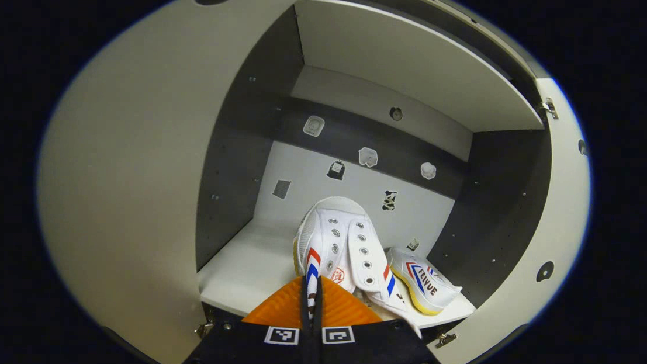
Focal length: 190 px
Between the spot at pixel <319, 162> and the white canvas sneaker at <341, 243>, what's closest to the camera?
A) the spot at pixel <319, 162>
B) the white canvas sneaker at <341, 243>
B
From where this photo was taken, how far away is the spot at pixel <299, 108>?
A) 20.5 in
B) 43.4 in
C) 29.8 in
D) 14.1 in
D
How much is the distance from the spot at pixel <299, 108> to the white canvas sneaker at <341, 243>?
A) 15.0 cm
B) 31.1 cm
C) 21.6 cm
B
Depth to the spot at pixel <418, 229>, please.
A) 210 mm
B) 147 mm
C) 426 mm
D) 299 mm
C
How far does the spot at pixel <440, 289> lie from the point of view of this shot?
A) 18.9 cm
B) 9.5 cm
A
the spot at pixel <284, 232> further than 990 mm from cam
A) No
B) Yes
A
